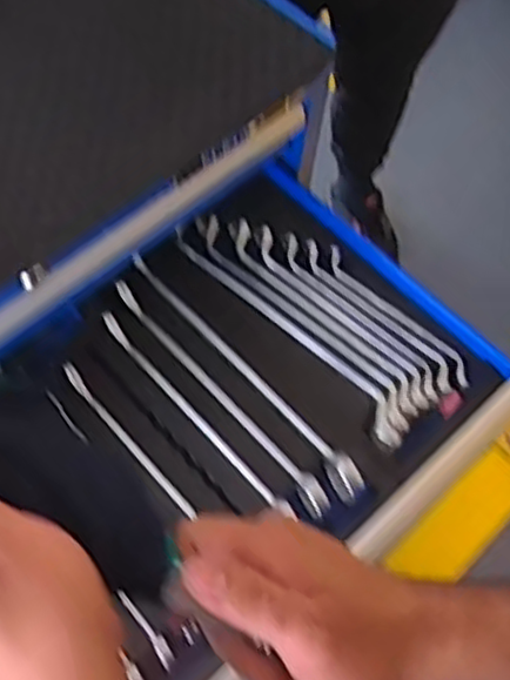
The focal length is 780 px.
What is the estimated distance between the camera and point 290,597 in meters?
0.339

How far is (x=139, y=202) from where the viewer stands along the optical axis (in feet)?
2.096

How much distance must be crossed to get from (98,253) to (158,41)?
208 mm

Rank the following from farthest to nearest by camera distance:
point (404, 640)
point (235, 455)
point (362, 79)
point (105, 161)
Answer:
point (362, 79) > point (235, 455) > point (105, 161) > point (404, 640)

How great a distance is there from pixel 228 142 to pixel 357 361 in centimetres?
23.1

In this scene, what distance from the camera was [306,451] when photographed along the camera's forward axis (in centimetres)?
68.0

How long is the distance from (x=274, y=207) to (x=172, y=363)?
20.3cm

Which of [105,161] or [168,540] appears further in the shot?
[105,161]

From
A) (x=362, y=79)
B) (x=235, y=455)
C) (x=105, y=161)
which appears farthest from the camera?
(x=362, y=79)

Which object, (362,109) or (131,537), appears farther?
(362,109)

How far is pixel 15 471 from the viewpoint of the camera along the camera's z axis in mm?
338

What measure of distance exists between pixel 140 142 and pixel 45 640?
0.430 meters

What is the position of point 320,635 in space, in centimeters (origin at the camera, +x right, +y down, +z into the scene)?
(2.7, 12.2, 33.3)

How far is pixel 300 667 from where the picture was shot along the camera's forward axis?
34.0 centimetres

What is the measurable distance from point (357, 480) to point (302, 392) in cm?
9.1

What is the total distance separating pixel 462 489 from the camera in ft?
5.214

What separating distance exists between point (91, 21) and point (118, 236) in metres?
0.208

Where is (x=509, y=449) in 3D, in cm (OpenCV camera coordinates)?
(49.2, 21.0, 155.7)

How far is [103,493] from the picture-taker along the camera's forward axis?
14.23 inches

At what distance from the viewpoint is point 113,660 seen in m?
0.329

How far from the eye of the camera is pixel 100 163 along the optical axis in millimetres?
612

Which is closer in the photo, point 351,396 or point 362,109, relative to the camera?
point 351,396

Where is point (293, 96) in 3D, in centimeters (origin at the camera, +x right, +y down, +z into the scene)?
(3.5, -22.0, 69.9)
